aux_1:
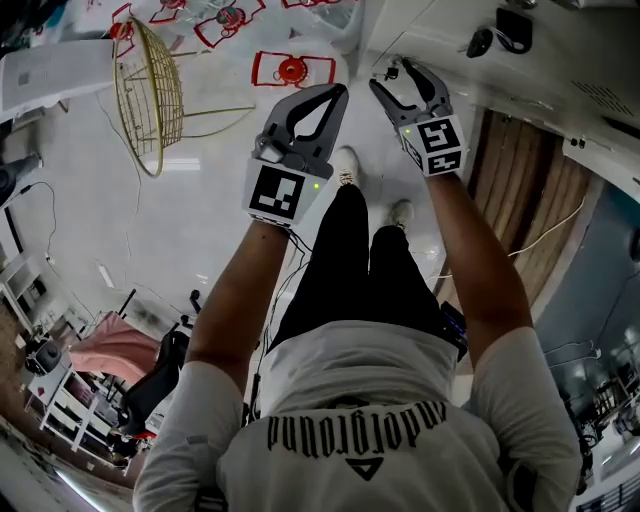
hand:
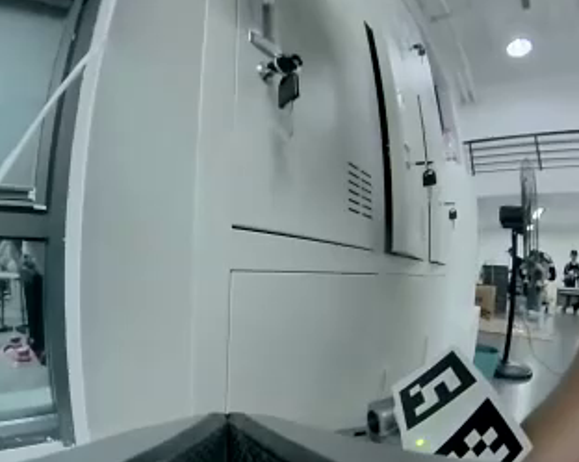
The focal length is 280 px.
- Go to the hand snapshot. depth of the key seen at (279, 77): 24.5 cm.
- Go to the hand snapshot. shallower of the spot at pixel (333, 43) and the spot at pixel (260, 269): The spot at pixel (260, 269).
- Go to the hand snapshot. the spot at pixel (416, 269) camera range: 56.7 cm.
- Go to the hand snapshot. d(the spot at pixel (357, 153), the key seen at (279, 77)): 16.3 cm.
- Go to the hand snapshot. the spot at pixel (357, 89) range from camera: 39.8 cm.
